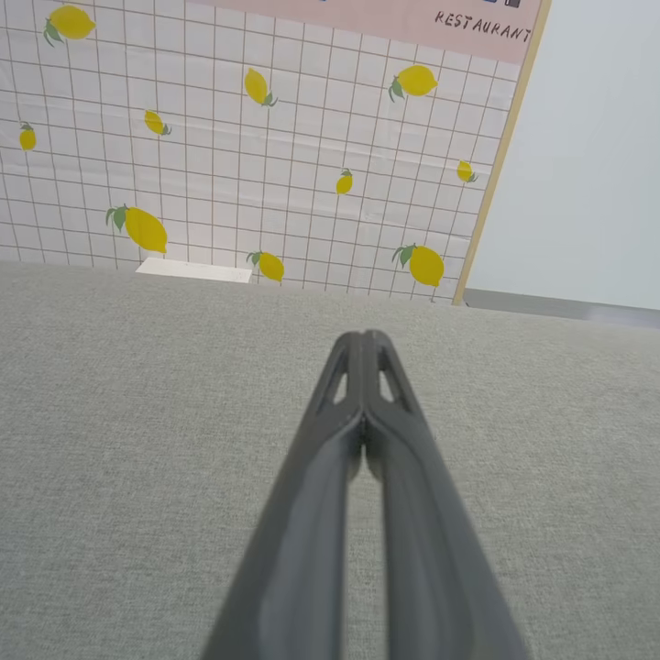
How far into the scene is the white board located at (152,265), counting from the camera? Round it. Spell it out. ninety-one centimetres
